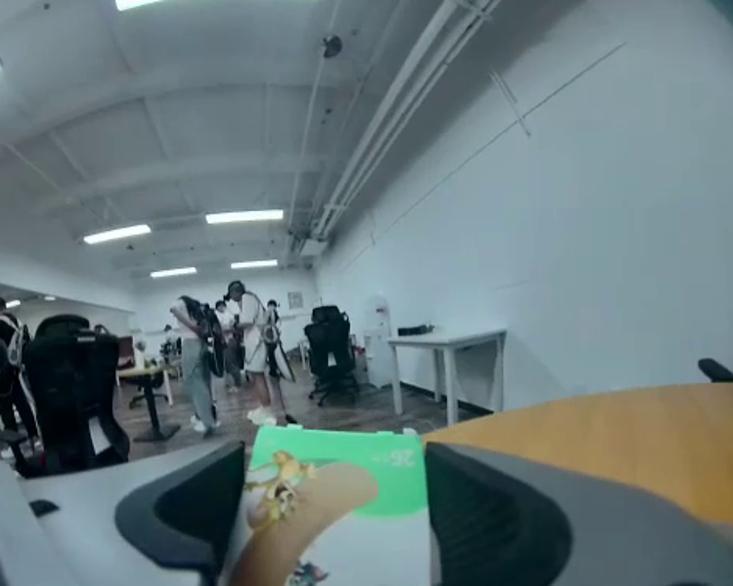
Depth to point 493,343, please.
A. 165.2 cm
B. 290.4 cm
A
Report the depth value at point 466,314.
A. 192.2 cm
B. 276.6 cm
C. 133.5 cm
A
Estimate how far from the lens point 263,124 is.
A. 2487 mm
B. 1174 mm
A
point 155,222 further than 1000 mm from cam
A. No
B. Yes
B
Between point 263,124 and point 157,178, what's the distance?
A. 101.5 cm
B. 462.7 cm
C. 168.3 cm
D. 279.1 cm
C
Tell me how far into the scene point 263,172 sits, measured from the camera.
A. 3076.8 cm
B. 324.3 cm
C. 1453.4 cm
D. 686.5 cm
B
